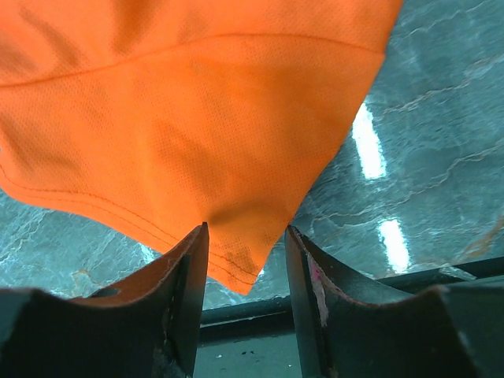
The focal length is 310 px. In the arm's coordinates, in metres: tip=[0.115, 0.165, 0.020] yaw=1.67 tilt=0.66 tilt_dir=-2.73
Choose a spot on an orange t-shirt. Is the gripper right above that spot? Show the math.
Orange t-shirt: at (158, 117)
Spot straight below the gripper: (250, 226)
Offset right in the picture ≈ -0.046 m
Offset up in the picture ≈ 0.054 m
Picture right, in the arm's axes = (cos(yaw), sin(yaw)) = (cos(1.67), sin(1.67)) = (-0.099, 0.995)
Picture up, in the arm's axes = (-sin(yaw), cos(yaw)) = (-0.995, -0.099)
Move = offset right * picture right + offset up * picture up = -0.046 * (-0.099, 0.995) + 0.054 * (-0.995, -0.099) = (-0.049, -0.051) m
New position = tip + move = (0.115, 0.165) + (-0.049, -0.051) = (0.066, 0.114) m
Length of the move = sqrt((-0.049)^2 + (-0.051)^2) = 0.071 m
Lined up (within 0.02 m)? 0.071 >= 0.02, so no
